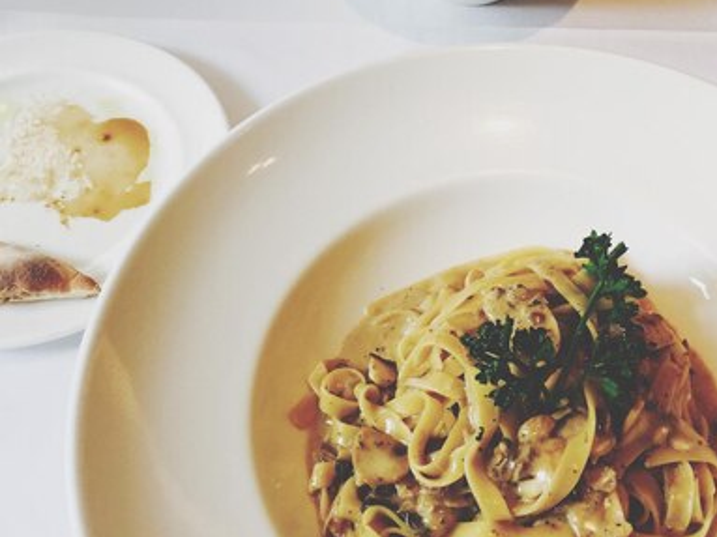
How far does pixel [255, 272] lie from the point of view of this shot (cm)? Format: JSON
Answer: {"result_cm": 50.1}
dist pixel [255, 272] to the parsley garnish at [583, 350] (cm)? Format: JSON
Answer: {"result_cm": 11.8}
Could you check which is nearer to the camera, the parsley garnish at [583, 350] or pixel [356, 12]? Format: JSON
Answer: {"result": "parsley garnish at [583, 350]"}
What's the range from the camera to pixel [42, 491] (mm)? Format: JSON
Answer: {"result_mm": 473}
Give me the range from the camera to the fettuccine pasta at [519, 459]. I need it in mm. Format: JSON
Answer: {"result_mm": 475}
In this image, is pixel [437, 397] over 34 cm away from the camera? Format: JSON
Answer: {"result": true}
